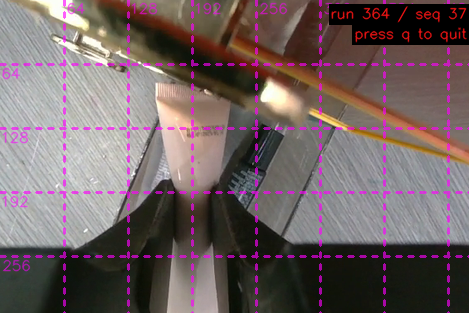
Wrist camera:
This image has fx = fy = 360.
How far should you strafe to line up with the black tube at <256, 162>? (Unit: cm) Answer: 3.9 centimeters to the right
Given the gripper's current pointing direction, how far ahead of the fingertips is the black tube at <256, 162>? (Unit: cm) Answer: 5.0 centimeters
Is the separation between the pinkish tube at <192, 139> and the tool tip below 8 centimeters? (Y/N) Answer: Y
